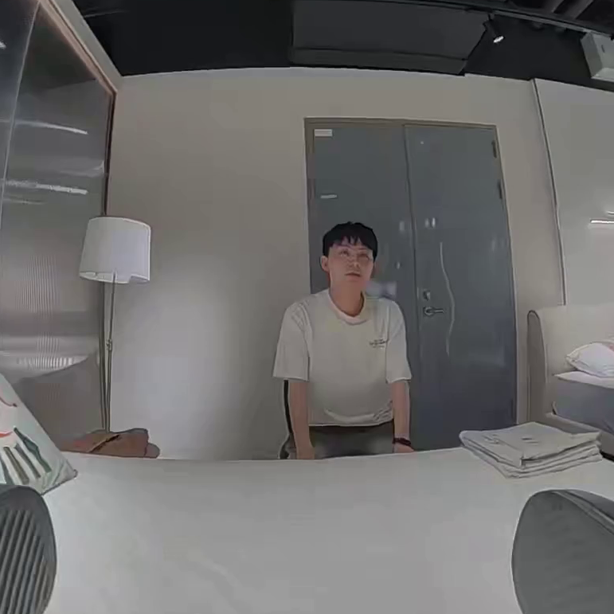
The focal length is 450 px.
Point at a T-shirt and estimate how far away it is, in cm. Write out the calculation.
Location: (350, 359)
Edge pixels: (275, 357), (406, 357)
Size in pixels = 406 - 275 = 131 px
True size ≈ 44.2 cm
Depth = focal length · true size / size in pixels = 450 · 44.2 / 131 = 151.8 cm
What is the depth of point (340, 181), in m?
2.966
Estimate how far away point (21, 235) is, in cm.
184.4
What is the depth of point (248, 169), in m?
2.943
